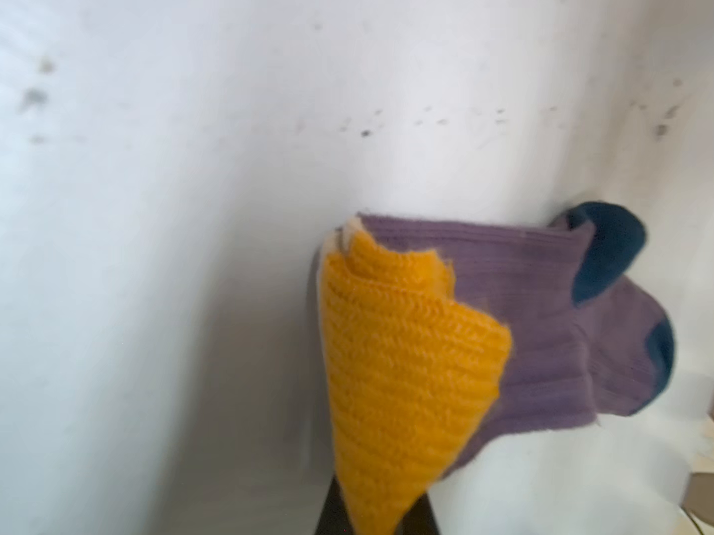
From the viewpoint, point (x=656, y=429) is farther than point (x=421, y=148) by approximately 21.2 centimetres.
Looking through the camera, point (x=253, y=301) is about 8.3 centimetres away.
The distance from the camera to point (x=121, y=434) is 7.4 centimetres.
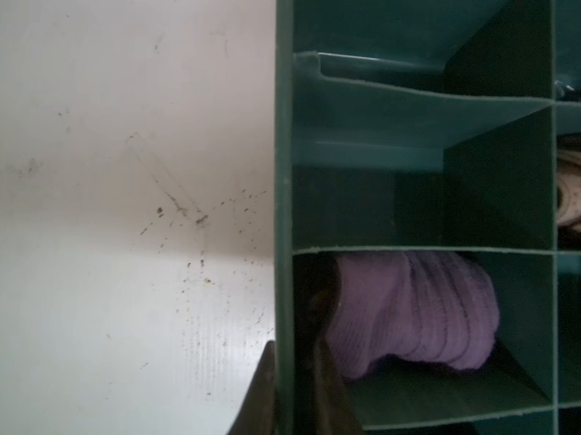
Looking through the camera, point (x=123, y=46) is about 19.8 centimetres away.
The distance from the camera to point (x=497, y=32) is 12.7 centimetres.
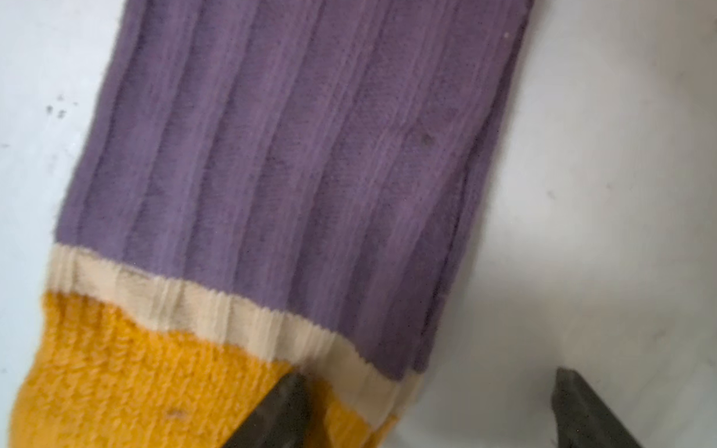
Looking through the camera, point (x=656, y=171) is about 7.9 centimetres away.
The distance from the camera to point (x=157, y=280) is 10.2 centimetres.
